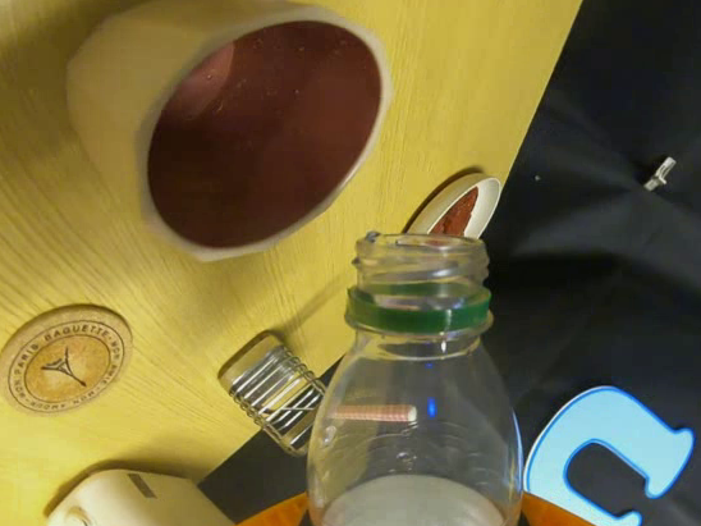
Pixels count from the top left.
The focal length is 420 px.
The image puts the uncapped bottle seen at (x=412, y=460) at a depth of 0.086 m.
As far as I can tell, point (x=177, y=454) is 0.403 m from the camera.
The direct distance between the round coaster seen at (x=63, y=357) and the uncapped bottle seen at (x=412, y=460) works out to 0.240 m.
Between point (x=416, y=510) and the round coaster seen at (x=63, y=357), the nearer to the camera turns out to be point (x=416, y=510).
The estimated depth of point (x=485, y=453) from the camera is 0.087 m.
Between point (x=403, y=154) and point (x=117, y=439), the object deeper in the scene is point (x=403, y=154).
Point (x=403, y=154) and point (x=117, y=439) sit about 0.401 m from each other.
